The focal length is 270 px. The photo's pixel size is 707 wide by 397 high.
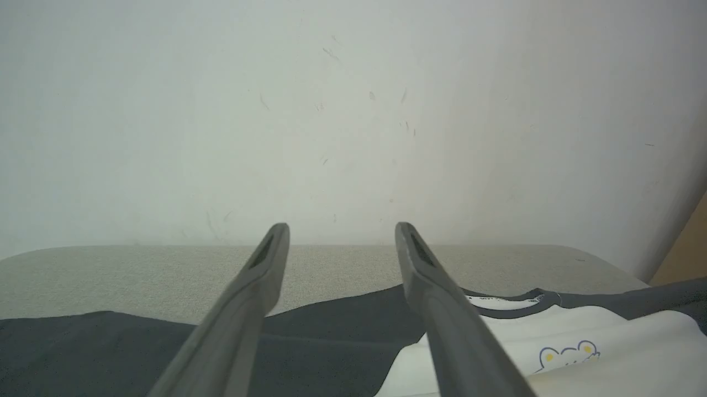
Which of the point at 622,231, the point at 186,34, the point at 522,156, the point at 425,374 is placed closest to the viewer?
the point at 425,374

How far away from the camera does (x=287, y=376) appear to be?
0.229m

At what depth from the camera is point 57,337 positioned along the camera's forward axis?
0.792ft

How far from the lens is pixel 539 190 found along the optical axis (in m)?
0.659

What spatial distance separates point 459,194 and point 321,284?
414 mm

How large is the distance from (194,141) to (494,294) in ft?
1.821

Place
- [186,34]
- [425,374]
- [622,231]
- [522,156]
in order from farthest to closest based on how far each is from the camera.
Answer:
[622,231], [522,156], [186,34], [425,374]

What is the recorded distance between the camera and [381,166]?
1.895 feet

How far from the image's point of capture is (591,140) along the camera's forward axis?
24.75 inches

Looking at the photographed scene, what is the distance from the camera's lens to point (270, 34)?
1.513 feet

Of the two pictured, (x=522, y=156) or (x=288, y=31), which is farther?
(x=522, y=156)

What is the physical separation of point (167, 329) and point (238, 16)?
464 mm

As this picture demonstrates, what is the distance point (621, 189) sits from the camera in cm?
69.7

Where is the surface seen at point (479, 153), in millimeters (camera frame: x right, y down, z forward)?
(280, -84, 598)

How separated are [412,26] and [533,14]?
248 millimetres

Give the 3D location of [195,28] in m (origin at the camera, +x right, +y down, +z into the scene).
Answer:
(-0.257, -0.270, 0.441)

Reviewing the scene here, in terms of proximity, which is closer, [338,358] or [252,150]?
[338,358]

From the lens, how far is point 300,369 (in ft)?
0.771

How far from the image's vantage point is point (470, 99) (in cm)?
55.3

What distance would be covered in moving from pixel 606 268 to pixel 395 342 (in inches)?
19.09

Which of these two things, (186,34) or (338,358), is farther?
(186,34)

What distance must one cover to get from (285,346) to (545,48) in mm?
690

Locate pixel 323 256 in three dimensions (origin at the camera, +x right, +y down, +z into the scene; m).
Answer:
(-0.044, 0.104, 0.432)
